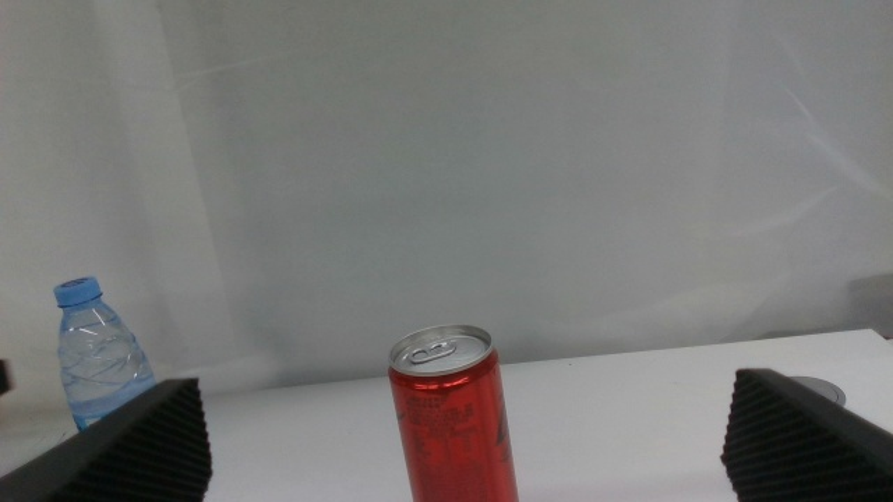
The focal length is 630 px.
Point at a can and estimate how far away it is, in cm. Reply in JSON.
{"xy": [452, 416], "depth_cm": 29.1}
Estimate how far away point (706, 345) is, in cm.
61.6
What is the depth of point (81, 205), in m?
0.59
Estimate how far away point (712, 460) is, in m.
0.42
